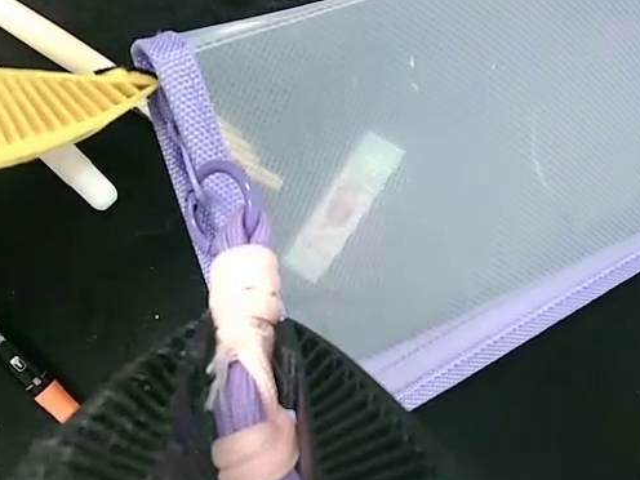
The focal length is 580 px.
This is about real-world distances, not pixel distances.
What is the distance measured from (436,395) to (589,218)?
96 millimetres

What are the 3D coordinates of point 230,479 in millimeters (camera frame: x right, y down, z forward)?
(-17, 46, 111)

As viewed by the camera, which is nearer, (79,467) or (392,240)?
(79,467)

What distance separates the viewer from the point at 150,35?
0.216 m

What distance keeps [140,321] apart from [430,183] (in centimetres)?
12.8

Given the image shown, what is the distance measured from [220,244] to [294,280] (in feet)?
0.322

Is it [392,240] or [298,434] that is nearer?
[298,434]

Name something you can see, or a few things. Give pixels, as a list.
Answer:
- zip pull cord (244, 287)

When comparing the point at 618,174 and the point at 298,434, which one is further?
the point at 618,174

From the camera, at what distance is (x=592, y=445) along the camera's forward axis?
0.860 ft

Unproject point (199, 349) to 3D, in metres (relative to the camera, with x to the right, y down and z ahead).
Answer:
(-0.025, 0.022, 0.117)

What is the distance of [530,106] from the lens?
243mm

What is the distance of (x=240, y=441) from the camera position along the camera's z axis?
11.2 cm

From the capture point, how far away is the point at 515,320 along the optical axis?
25.2cm

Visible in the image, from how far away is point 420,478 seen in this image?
8.9 cm

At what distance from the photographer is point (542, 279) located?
9.91 inches

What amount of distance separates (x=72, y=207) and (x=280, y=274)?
84 mm

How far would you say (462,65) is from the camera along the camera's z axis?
0.775 feet
